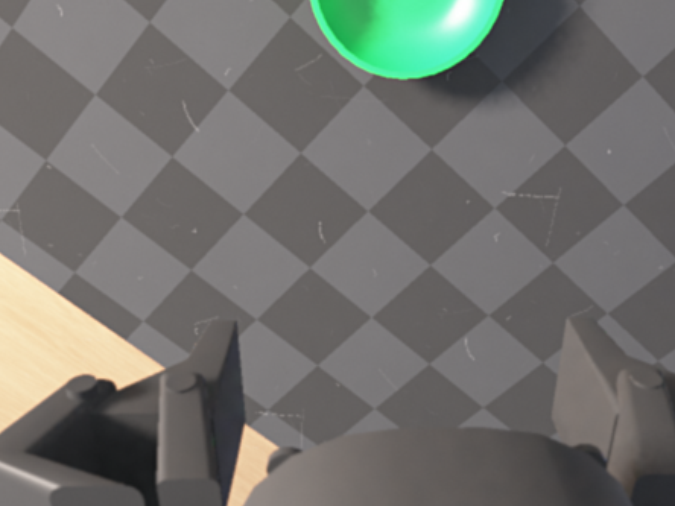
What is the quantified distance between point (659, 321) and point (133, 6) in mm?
368

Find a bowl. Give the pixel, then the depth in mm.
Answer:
(408, 9), 353 mm

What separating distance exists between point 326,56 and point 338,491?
1.083 ft

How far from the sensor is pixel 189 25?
0.367 m

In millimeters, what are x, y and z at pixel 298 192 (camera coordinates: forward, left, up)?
(408, 23, 36)

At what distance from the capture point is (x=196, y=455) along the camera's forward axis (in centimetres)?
9.1

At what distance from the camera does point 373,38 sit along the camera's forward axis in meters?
0.356

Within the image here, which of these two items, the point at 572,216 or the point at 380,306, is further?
the point at 380,306

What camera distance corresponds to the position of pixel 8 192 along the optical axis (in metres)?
0.418

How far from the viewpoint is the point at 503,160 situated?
392 millimetres

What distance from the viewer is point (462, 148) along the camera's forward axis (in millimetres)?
390

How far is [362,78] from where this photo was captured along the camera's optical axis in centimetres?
37.5

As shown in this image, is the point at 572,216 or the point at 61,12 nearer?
the point at 61,12

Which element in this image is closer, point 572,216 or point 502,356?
point 572,216

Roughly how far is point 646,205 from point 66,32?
1.127 feet

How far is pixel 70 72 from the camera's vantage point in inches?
15.05

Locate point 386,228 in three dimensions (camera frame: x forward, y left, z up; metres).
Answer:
(0.416, -0.030, 0.015)

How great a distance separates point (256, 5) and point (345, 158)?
0.097 meters
